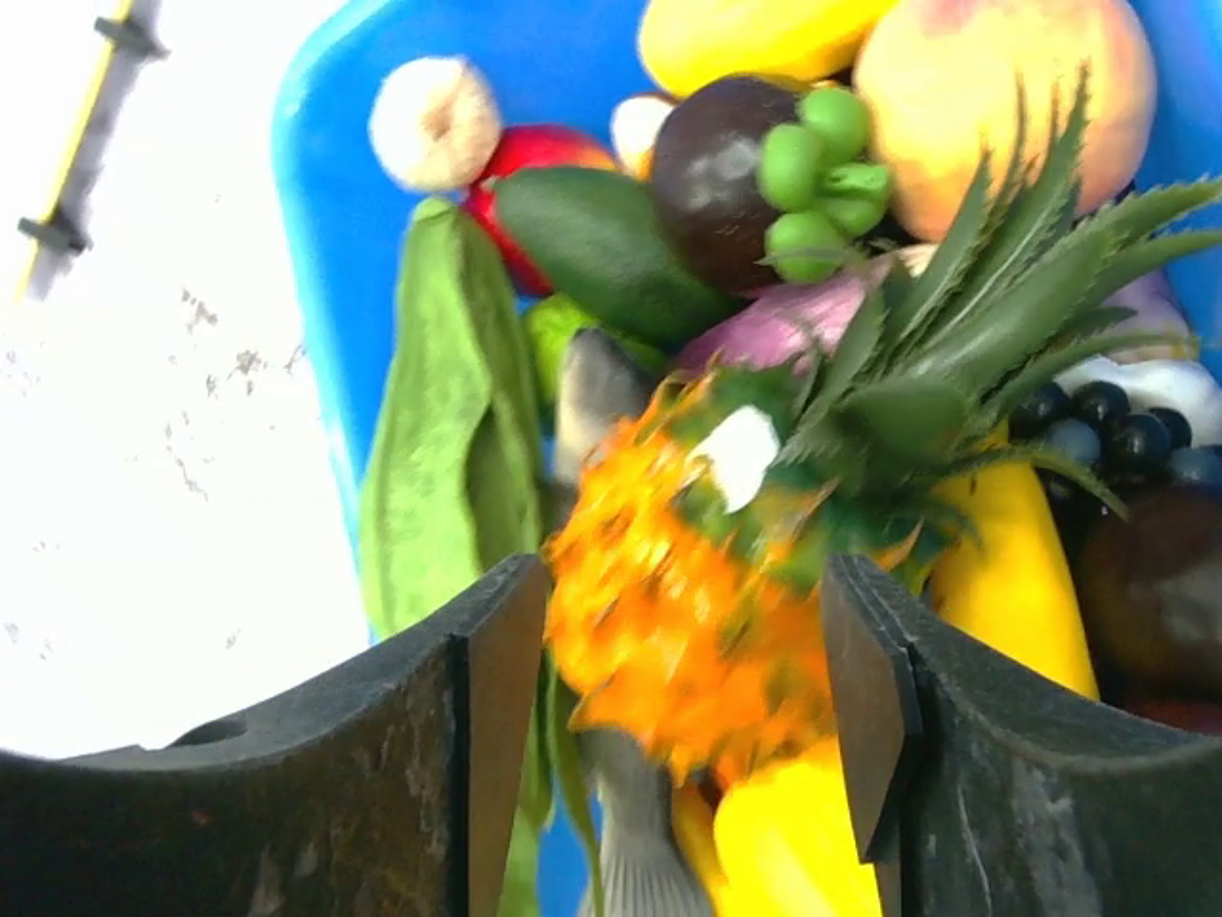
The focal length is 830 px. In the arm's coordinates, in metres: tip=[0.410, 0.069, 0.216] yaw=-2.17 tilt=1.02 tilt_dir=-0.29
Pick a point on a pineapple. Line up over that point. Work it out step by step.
Pineapple: at (776, 467)
Spot straight below the gripper: (755, 558)
Error right in the image ≈ 0.002 m
Error up in the image ≈ 0.020 m
Image right, in the arm's axes = (cos(yaw), sin(yaw)) = (cos(-2.17), sin(-2.17)) = (-0.564, -0.826)
Image up, in the arm's axes = (-sin(yaw), cos(yaw)) = (0.826, -0.564)
Move = error right * image right + error up * image up = 0.002 * (-0.564, -0.826) + 0.020 * (0.826, -0.564) = (0.015, -0.013) m
Goal = tip + move = (0.410, 0.069) + (0.015, -0.013) = (0.425, 0.056) m
Length of the move = sqrt(0.015^2 + (-0.013)^2) = 0.01985 m
Already lined up (within 0.02 m)? 0.01985 < 0.02, so yes
